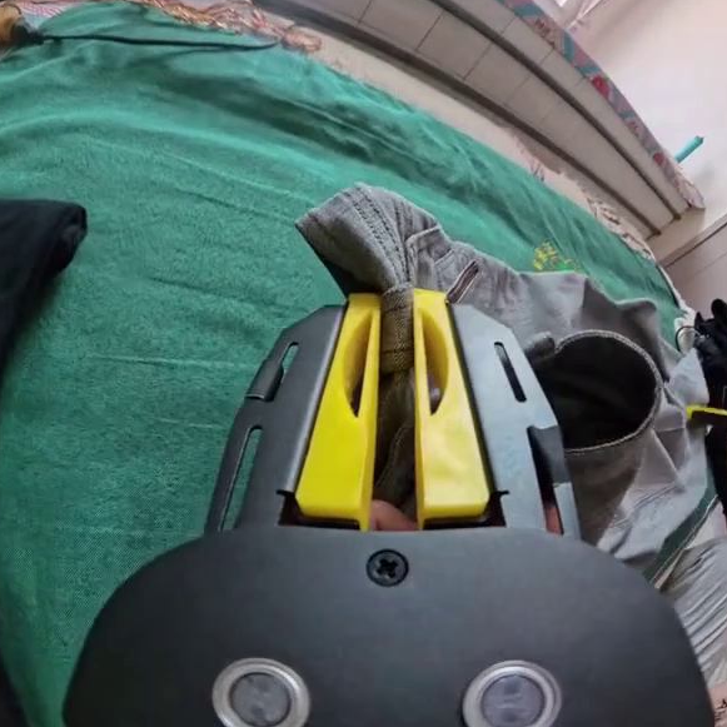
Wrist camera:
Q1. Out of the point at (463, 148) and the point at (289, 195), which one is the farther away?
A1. It's the point at (463, 148).

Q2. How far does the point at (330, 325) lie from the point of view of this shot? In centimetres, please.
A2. I'd say 10.4 centimeters.

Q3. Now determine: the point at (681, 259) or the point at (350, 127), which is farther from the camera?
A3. That's the point at (681, 259).

